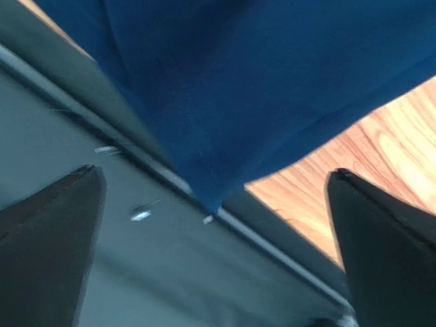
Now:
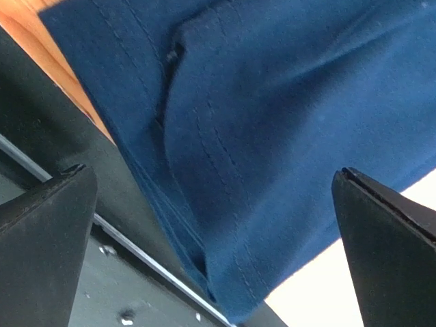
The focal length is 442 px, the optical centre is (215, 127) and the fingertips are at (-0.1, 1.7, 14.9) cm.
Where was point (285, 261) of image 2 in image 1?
[251, 155]
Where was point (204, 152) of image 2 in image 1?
[156, 59]
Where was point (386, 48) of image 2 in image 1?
out of view
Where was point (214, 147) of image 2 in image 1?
[162, 56]
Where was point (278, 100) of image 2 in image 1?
[215, 10]
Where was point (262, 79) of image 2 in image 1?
out of view
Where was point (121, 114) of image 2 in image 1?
[81, 34]
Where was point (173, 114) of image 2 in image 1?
[116, 33]
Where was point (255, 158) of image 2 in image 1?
[201, 61]
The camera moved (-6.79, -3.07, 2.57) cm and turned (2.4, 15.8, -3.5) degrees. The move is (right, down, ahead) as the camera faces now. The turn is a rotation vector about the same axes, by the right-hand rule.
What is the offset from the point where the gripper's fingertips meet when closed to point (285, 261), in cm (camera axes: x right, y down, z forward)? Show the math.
In image 1: (251, 155)
Lens distortion: small
With the camera's turn undone = (251, 155) rotated by (-2.4, -15.8, 3.5) degrees = (125, 173)
Disparity in x = 125 - 285 = -160 px
Pixels from centre = 125 - 215 = -90 px
Depth = (focal length × move right - pixels from centre × move ahead) / disparity = (442 × (-6.79) - (-90) × 2.57) / (-160) = (-3001.18 - (-231.3)) / (-160) = -2769.88 / (-160) = 17.3 cm
Right of the camera = (x - centre x) × depth / focal length = (285 - 215) × 17.3 / 442 = 2.7 cm
Down from the camera = (y - centre y) × depth / focal length = (261 - 127) × 17.3 / 442 = 5.2 cm
Offset = (right, down, depth) - fingertips = (2.7, 5.2, 17.3) - (-0.1, 1.7, 14.9) = (2.8, 3.5, 2.4) cm
Is that point where the fingertips would close? no
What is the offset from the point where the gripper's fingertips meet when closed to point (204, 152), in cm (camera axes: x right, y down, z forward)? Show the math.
In image 1: (156, 59)
Lens distortion: small
With the camera's turn undone = (156, 59) rotated by (-2.4, -15.8, 3.5) degrees = (29, 66)
Disparity in x = 29 - 204 = -175 px
Pixels from centre = 29 - 215 = -186 px
Depth = (focal length × move right - pixels from centre × move ahead) / disparity = (442 × (-6.79) - (-186) × 2.57) / (-175) = (-3001.18 - (-478.02)) / (-175) = -2523.16 / (-175) = 14.4 cm
Right of the camera = (x - centre x) × depth / focal length = (204 - 215) × 14.4 / 442 = -0.4 cm
Down from the camera = (y - centre y) × depth / focal length = (152 - 127) × 14.4 / 442 = 0.8 cm
Offset = (right, down, depth) - fingertips = (-0.4, 0.8, 14.4) - (-0.1, 1.7, 14.9) = (-0.3, -0.9, -0.5) cm
Is that point where the fingertips would close? maybe
